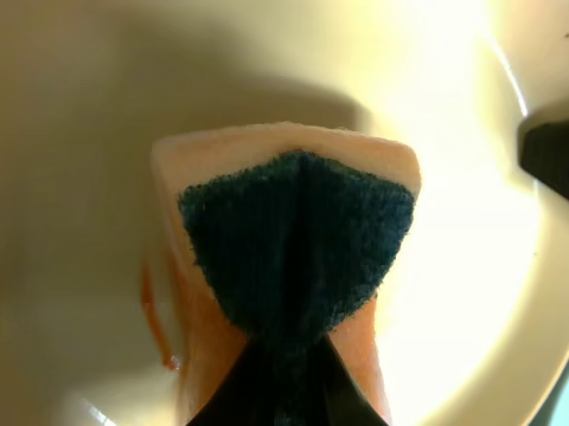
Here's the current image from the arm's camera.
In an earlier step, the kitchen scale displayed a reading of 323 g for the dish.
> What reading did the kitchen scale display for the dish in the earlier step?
323 g
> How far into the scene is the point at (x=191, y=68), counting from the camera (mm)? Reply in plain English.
The camera's distance to the point at (x=191, y=68) comes out to 95 millimeters.
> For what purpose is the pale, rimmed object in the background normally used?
It is normally used for holding or serving food.
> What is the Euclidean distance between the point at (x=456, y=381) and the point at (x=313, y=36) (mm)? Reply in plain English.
Measured point to point, the point at (x=456, y=381) and the point at (x=313, y=36) are 126 millimeters apart.
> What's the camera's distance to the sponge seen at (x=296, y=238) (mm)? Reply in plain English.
Along the camera's viewing axis, the sponge seen at (x=296, y=238) is 79 millimeters out.
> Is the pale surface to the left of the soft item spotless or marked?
Marked with a streak
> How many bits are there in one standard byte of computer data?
Eight bits
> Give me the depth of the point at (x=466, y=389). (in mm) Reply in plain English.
Looking through the camera, the point at (x=466, y=389) is about 137 millimeters away.
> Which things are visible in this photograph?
A pale dish, a soft orange and dark teal item, an orange streak and a dark object at the right edge are visible.
